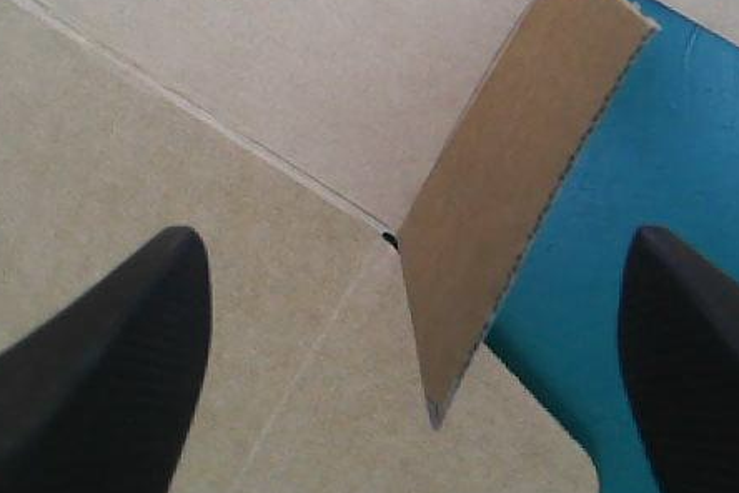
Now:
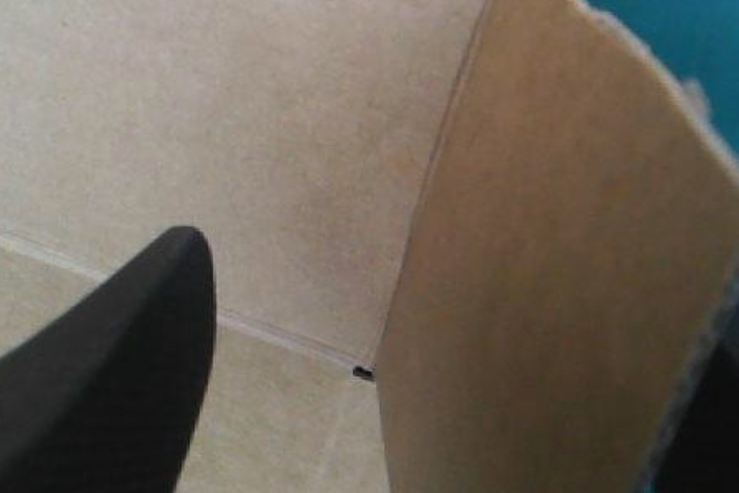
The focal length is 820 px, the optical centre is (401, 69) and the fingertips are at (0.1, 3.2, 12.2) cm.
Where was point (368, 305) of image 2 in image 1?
[404, 190]
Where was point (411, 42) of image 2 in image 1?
[475, 22]
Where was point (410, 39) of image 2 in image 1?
[475, 20]
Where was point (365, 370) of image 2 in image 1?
[390, 235]
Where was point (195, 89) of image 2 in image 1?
[334, 24]
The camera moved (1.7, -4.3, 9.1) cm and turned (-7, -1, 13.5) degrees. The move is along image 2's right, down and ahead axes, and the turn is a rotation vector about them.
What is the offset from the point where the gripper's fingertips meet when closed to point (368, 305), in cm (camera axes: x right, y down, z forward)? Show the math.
In image 1: (404, 190)
Lens distortion: small
With the camera's turn undone = (404, 190) rotated by (7, 1, -13.5) degrees = (434, 84)
Shift in y = 84 - 305 = -221 px
Pixels from centre = 84 - 69 = 15 px
Depth = (focal length * move down - pixels from centre * move ahead) / shift = (820 * (-4.3) - 15 * 9.1) / (-221) = (-3526 - 136.5) / (-221) = -3662.5 / (-221) = 16.6 cm
Right of the camera = (x - centre x) * depth / focal length = (368 - 401) * 16.6 / 820 = -0.7 cm
Down from the camera = (y - centre y) * depth / focal length = (305 - 69) * 16.6 / 820 = 4.8 cm
Offset = (right, down, depth) - fingertips = (-0.7, 4.8, 16.6) - (0.1, 3.2, 12.2) = (-0.8, 1.6, 4.4) cm
Would closing now pinch that exact spot? no
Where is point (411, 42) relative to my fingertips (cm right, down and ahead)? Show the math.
In image 1: (475, 22)
Lens distortion: small
With the camera's turn undone = (475, 22) rotated by (7, 1, -13.5) degrees = (465, -97)
Shift in y = -97 - 42 = -139 px
Pixels from centre = -97 - 69 = -166 px
Depth = (focal length * move down - pixels from centre * move ahead) / shift = (820 * (-4.3) - (-166) * 9.1) / (-139) = (-3526 - (-1510.6)) / (-139) = -2015.4 / (-139) = 14.5 cm
Right of the camera = (x - centre x) * depth / focal length = (411 - 401) * 14.5 / 820 = 0.2 cm
Down from the camera = (y - centre y) * depth / focal length = (42 - 69) * 14.5 / 820 = -0.5 cm
Offset = (right, down, depth) - fingertips = (0.2, -0.5, 14.5) - (0.1, 3.2, 12.2) = (0.1, -3.7, 2.3) cm
Would closing now pinch that exact spot? no
